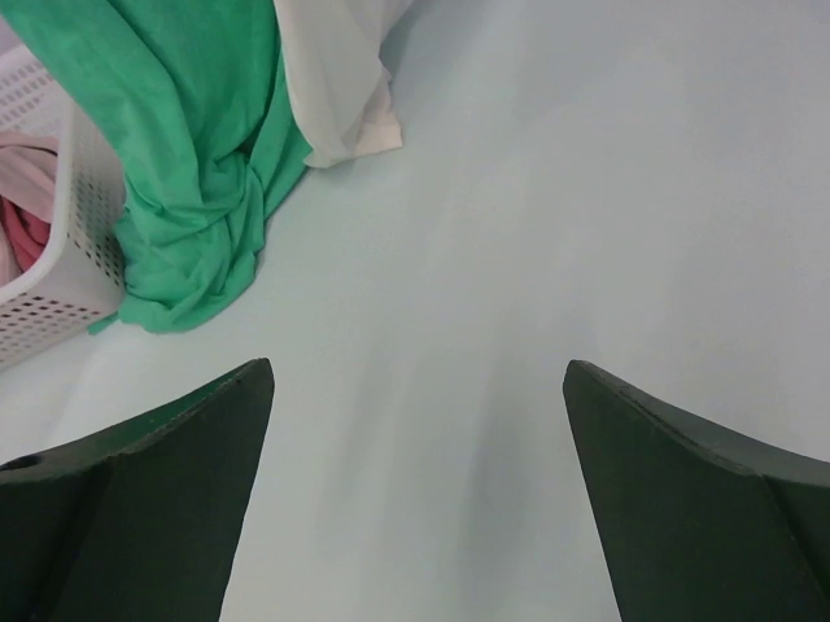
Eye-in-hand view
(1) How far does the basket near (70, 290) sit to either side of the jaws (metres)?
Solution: Left by 0.280 metres.
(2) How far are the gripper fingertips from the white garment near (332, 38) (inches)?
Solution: 11.8 inches.
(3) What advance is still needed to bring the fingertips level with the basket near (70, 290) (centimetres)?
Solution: 18.7 centimetres.
